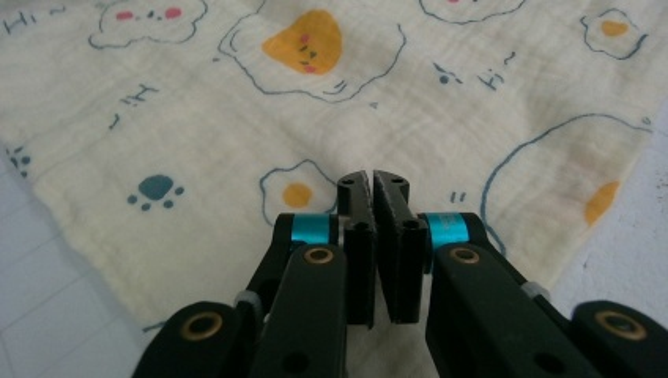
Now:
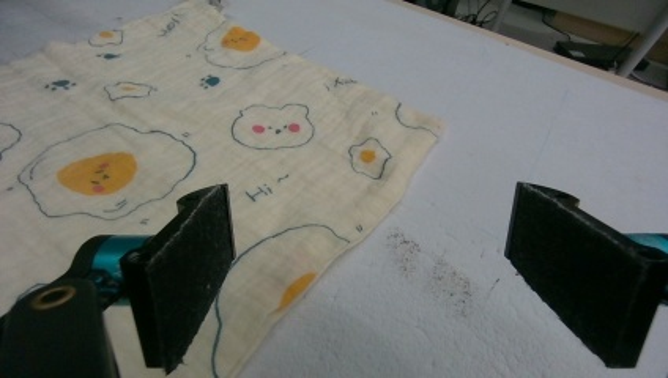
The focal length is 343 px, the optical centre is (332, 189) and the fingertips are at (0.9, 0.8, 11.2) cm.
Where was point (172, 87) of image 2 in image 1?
out of view
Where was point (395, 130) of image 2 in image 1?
[642, 2]
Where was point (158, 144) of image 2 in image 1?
[349, 18]
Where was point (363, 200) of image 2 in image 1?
[626, 88]
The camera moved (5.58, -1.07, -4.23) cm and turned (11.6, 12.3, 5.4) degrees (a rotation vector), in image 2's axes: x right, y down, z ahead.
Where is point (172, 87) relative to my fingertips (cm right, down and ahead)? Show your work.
Match in image 1: out of view, so can't triangulate
Depth by eye: about 24.9 cm
Right of the camera = (x - centre x) * depth / focal length = (172 - 332) * 24.9 / 343 = -11.6 cm
Down from the camera = (y - centre y) * depth / focal length = (87 - 189) * 24.9 / 343 = -7.4 cm
From the fingertips = (right, down, depth) - fingertips = (-11.6, -7.4, 24.9) - (0.9, 0.8, 11.2) = (-12.5, -8.2, 13.7) cm
Between the fingers? no
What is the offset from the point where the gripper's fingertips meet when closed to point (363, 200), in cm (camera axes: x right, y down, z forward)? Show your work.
Match in image 1: (626, 88)
Lens distortion: small
Without the rotation = (626, 88) rotated by (-11.6, -12.3, -5.4) degrees = (503, 149)
Shift in x = 503 - 363 = 140 px
Pixels from centre = 503 - 332 = 171 px
Depth = (focal length * move right - pixels from centre * move ahead) / shift = (343 * 5.58 - 171 * (-4.23)) / 140 = (1913.94 - (-723.33)) / 140 = 2637.27 / 140 = 18.8 cm
Right of the camera = (x - centre x) * depth / focal length = (363 - 332) * 18.8 / 343 = 1.7 cm
Down from the camera = (y - centre y) * depth / focal length = (200 - 189) * 18.8 / 343 = 0.6 cm
From the fingertips = (right, down, depth) - fingertips = (1.7, 0.6, 18.8) - (0.9, 0.8, 11.2) = (0.8, -0.2, 7.6) cm
Between the fingers? no
